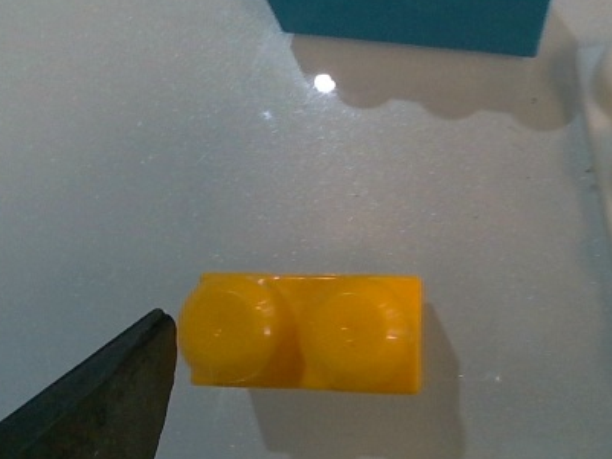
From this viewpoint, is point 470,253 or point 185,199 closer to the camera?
point 470,253

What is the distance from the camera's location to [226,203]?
0.224m

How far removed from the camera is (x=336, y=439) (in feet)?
0.642

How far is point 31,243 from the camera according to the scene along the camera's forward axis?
239mm

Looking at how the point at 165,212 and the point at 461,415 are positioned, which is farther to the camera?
the point at 165,212

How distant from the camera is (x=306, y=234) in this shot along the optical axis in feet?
0.701

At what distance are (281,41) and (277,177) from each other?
2.17 inches

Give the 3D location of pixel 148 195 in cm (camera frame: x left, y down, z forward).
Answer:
(5.8, -1.3, 23.2)

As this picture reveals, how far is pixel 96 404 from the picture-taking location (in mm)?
80

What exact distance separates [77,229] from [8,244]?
0.028 metres

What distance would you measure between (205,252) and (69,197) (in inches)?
2.38

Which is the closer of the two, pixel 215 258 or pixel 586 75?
pixel 586 75

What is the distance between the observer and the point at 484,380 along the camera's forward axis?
188mm

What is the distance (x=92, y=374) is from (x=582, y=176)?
6.63 inches

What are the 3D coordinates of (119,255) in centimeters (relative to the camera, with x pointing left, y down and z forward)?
(6.7, 0.9, 22.9)

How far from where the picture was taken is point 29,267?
0.236m

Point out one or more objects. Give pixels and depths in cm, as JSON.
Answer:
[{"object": "yellow block", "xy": [302, 331], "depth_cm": 15.0}]

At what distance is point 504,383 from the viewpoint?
0.613 ft
